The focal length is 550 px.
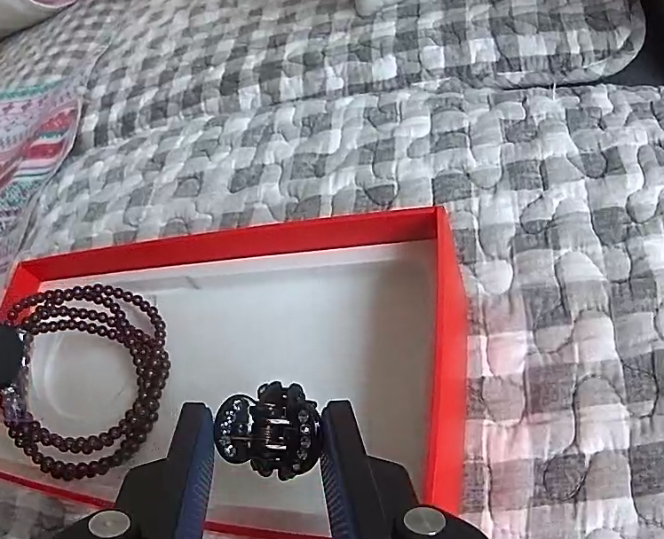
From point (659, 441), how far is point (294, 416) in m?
0.119

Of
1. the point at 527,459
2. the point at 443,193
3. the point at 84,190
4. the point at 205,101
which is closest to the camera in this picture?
the point at 527,459

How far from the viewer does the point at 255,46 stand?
0.371 m

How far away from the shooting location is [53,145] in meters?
0.421

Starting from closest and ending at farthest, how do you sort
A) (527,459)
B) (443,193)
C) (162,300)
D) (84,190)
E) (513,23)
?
(527,459), (162,300), (443,193), (513,23), (84,190)

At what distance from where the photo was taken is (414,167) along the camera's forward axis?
9.55 inches

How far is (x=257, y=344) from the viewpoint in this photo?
0.173 meters

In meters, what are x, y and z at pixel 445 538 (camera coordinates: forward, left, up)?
(0.073, -0.018, -0.040)

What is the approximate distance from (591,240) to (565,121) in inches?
2.76

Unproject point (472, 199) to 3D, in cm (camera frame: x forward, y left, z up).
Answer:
(22.2, -5.9, 2.9)

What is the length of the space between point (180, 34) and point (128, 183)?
20.2 centimetres

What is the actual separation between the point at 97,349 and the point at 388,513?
0.509ft

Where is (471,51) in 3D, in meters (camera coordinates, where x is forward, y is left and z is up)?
(0.301, -0.086, 0.129)

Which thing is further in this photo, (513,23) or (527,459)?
(513,23)

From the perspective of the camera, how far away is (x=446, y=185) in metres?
0.230

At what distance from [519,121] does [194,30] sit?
12.42 inches

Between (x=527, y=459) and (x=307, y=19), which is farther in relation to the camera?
(x=307, y=19)

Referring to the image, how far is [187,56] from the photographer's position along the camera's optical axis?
1.320 feet

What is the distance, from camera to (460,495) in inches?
6.20

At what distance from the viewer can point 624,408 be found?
0.158 metres

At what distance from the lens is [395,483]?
0.091 m

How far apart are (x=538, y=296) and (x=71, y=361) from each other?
182mm

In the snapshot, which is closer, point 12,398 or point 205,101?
point 12,398
